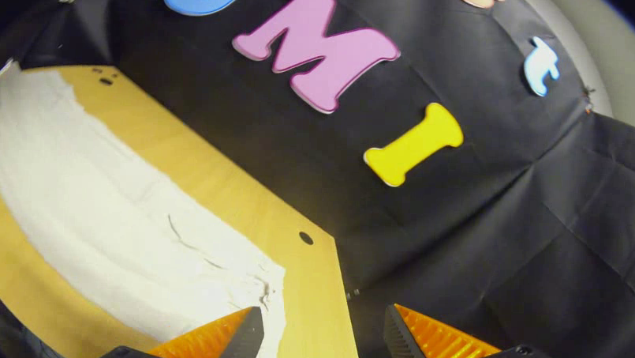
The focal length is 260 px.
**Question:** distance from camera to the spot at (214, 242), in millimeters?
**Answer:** It's 423 millimeters away.

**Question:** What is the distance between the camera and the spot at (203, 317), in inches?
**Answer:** That's 10.3 inches.

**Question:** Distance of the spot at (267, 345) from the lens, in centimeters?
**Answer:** Close to 28.8 centimeters.

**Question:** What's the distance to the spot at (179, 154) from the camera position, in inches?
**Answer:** 23.0 inches.

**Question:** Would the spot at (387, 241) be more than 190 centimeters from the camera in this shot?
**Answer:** No.

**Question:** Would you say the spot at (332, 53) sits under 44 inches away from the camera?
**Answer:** Yes.

